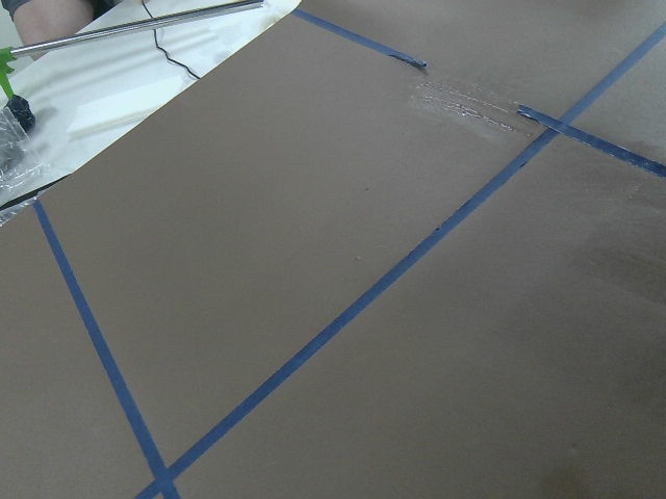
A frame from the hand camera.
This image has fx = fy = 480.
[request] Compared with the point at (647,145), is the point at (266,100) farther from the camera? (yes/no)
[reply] Yes.
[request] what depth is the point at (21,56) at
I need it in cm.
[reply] 92.2
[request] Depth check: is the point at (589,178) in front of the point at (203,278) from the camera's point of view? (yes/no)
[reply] Yes.
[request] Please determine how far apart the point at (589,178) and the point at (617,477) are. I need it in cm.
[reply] 20.8
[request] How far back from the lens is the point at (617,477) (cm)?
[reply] 25.6
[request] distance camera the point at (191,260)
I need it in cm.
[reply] 44.1
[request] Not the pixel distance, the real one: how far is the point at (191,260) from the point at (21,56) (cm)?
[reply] 77.4
